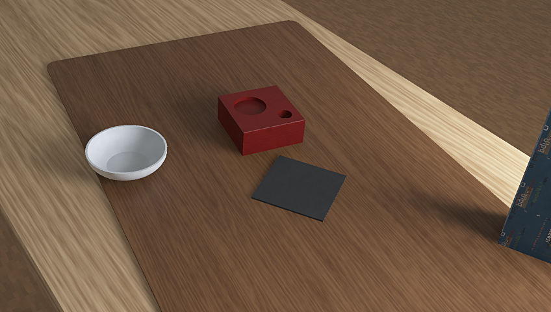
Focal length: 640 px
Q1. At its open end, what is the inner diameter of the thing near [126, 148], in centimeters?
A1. 7.9

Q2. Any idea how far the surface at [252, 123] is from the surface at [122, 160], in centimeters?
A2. 14.5

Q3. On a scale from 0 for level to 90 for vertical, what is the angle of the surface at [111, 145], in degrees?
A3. 39

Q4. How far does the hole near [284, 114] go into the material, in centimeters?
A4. 1.0

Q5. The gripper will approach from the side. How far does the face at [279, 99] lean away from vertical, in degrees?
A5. 90

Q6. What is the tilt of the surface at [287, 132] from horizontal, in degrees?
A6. 90

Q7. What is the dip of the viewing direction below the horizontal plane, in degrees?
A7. 38

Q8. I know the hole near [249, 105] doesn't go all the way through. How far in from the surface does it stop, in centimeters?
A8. 0.5

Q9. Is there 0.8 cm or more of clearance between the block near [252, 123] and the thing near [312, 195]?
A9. Yes

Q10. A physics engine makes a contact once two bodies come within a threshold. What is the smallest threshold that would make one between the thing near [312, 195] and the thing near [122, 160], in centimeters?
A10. 9.9

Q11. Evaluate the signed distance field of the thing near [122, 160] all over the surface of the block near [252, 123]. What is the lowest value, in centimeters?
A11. 7.9

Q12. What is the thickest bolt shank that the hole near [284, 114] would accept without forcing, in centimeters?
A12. 1.7

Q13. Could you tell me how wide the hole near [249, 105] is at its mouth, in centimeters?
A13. 3.8

